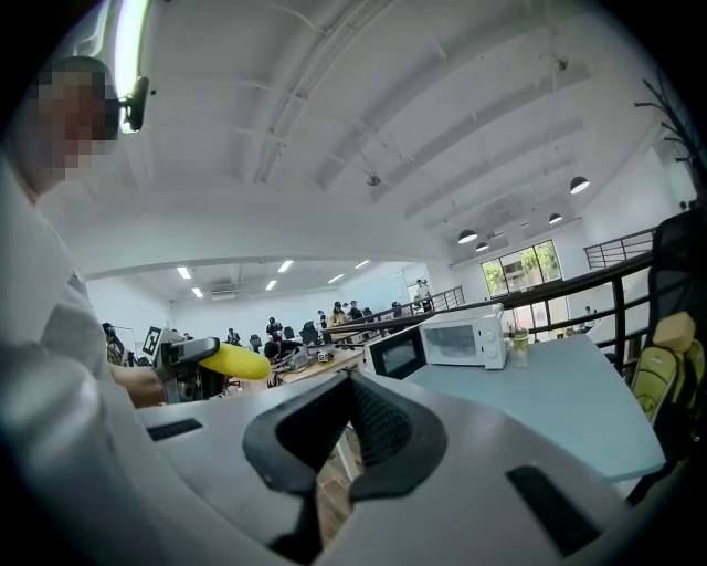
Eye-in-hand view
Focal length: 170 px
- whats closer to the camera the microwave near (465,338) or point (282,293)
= microwave near (465,338)
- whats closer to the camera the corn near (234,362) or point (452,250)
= corn near (234,362)
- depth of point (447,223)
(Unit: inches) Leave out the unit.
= 204.2
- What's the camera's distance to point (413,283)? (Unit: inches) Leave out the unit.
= 210.3
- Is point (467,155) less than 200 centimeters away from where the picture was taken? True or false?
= False.
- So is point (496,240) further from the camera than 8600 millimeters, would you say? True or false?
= False.
